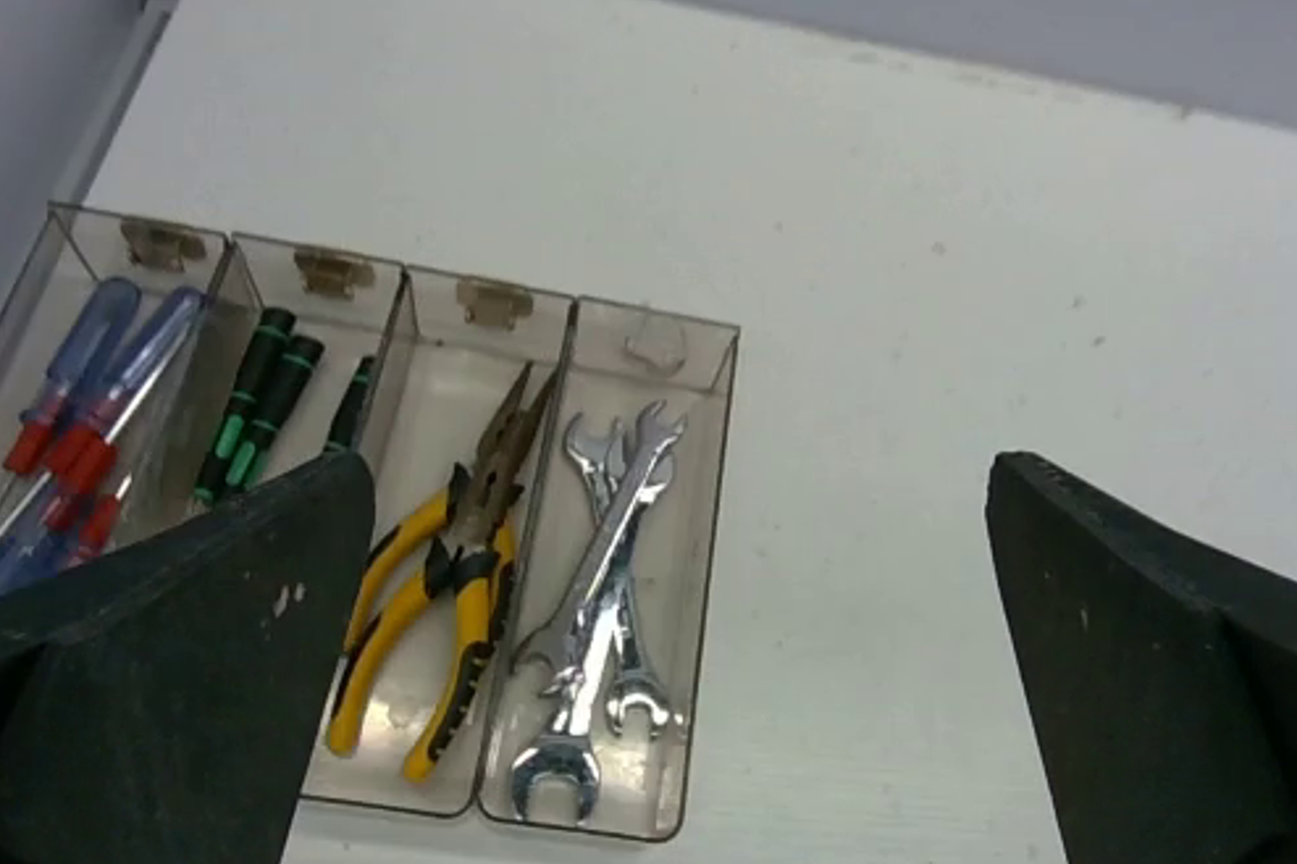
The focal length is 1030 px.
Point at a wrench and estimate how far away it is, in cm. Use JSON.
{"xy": [560, 642], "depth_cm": 45.6}
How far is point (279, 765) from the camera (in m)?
0.12
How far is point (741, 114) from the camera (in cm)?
62.5
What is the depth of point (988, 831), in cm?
45.5
